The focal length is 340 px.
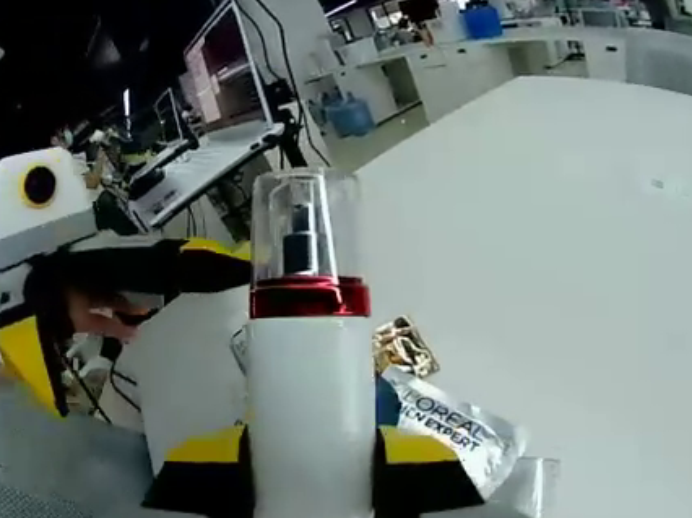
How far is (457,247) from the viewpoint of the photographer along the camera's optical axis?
33.3cm

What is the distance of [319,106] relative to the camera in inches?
147.38

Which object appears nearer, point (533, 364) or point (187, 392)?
point (533, 364)

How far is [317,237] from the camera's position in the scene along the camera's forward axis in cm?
10.2

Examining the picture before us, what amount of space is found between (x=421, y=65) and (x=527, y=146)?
8.333 ft

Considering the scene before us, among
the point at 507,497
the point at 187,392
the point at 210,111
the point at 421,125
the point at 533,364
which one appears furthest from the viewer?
the point at 421,125

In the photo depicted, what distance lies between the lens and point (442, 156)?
0.525m

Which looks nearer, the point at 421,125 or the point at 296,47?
the point at 421,125

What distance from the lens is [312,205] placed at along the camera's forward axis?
0.105 meters

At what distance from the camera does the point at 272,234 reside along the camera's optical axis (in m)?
0.104

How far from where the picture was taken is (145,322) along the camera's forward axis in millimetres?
455

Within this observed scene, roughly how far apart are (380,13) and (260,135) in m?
5.455

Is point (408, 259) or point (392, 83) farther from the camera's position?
point (392, 83)

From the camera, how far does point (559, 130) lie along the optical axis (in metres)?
0.463

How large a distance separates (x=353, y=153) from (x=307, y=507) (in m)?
3.155

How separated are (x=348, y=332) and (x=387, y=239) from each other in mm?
303

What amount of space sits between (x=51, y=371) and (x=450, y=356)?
248 millimetres

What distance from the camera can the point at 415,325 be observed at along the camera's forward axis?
10.81 inches

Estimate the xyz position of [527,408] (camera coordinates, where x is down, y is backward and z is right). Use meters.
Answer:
(0.092, -0.181, 0.117)

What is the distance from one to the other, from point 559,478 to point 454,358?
0.120 meters

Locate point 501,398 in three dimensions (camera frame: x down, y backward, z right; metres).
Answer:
(0.089, -0.194, 0.103)

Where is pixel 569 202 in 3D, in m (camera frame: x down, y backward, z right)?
(-0.066, -0.320, 0.250)

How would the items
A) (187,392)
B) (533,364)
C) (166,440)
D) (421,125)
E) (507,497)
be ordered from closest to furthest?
(507,497) < (533,364) < (166,440) < (187,392) < (421,125)
